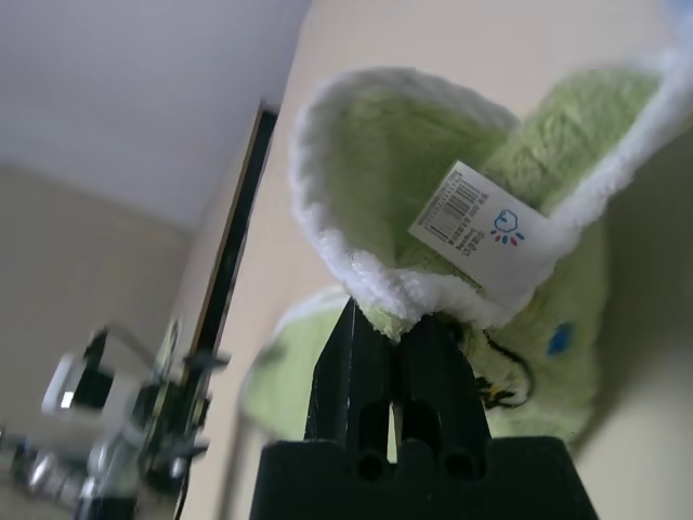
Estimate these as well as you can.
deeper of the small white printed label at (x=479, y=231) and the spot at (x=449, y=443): the small white printed label at (x=479, y=231)
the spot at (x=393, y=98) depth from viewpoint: 4.9 inches
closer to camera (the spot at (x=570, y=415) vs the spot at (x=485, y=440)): the spot at (x=485, y=440)
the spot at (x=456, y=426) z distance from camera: 3.0 inches
